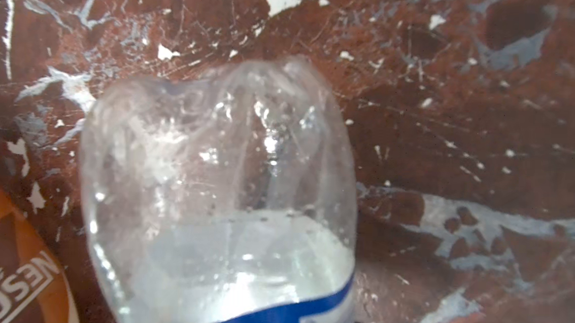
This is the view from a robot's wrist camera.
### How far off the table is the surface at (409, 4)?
~0.00 metres

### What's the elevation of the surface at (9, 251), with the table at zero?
~0.03 metres

